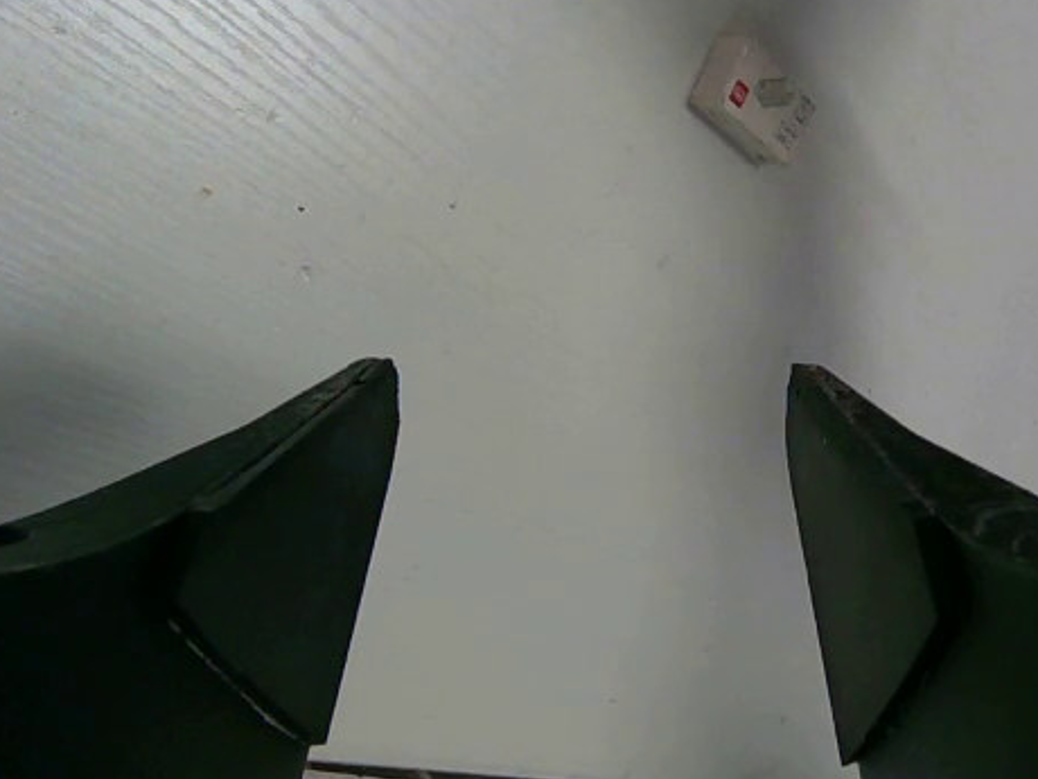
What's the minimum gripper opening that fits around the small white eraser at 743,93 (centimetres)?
3.4 cm

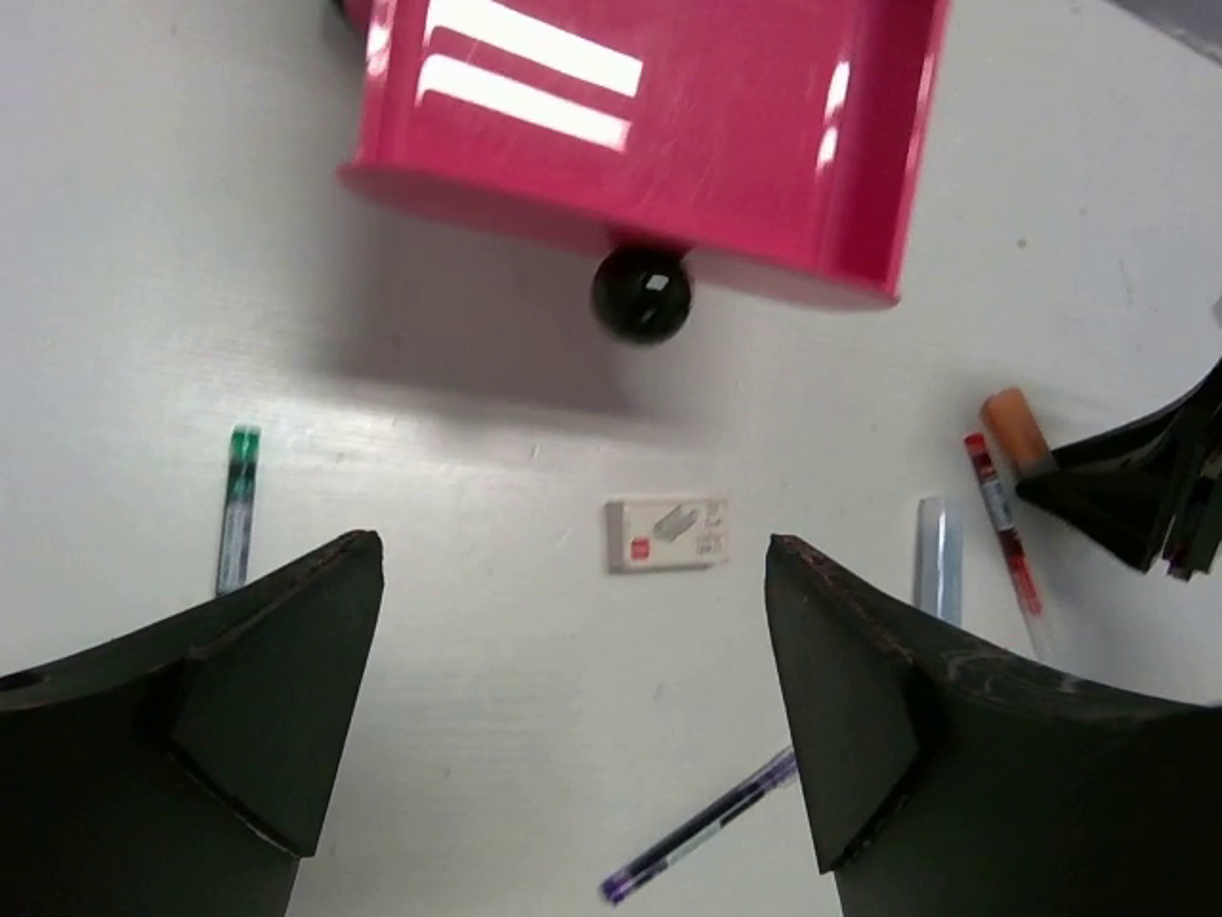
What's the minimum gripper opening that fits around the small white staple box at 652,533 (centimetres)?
3.0 cm

